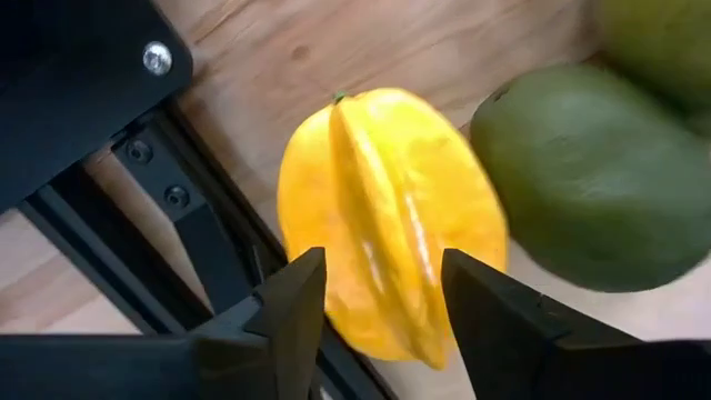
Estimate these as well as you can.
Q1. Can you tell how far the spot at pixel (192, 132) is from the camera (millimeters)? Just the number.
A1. 170

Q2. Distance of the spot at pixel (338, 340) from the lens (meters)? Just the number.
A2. 0.212

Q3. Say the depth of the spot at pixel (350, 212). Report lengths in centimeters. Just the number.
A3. 12.8

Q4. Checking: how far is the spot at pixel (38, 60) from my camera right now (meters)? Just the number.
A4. 0.114

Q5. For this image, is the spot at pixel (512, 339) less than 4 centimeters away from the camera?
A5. no

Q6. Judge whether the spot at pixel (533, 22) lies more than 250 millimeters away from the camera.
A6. no

